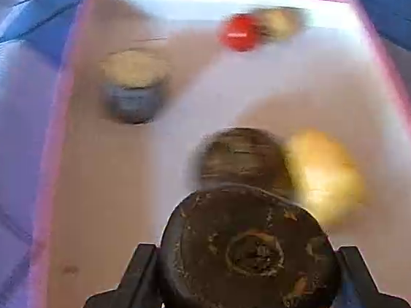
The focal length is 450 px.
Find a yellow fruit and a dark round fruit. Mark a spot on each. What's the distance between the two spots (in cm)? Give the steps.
Yellow fruit: at (326, 174), depth ≈ 20.2 cm
Dark round fruit: at (239, 152), depth ≈ 20.8 cm
Difference in the image plane ≈ 4.1 cm
Depth difference = 20.8 - 20.2 = 0.6 cm
Straight-line distance = √(difference in the image plane² + depth difference²) = √(4.1² + 0.6²) = 4.1 cm
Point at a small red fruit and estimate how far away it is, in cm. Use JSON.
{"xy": [240, 33], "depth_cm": 28.0}
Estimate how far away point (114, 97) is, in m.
0.23
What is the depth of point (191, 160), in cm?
23.3
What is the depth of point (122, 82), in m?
0.22
